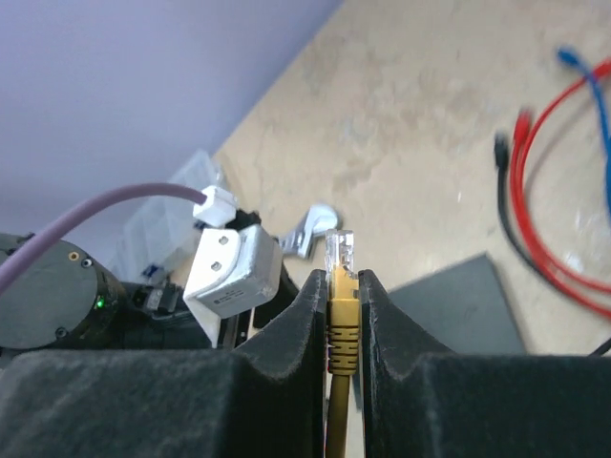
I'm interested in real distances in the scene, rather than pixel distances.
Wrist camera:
### How far does point (399, 65) sit from point (226, 143)?
326 millimetres

### Is point (464, 75) nearer than 290 millimetres to the camera or not? (Y/N)
N

### Please report the distance between the lens and point (226, 143).
730 millimetres

### Tell me how far it is between point (464, 75) and point (457, 47).
50 millimetres

### am i right that point (527, 232) is further from camera than point (399, 65)
(Y/N)
N

### Camera distance of point (457, 47)?
496 millimetres

### Which of these is closer to the viewer: point (309, 255) or point (317, 282)?
point (317, 282)

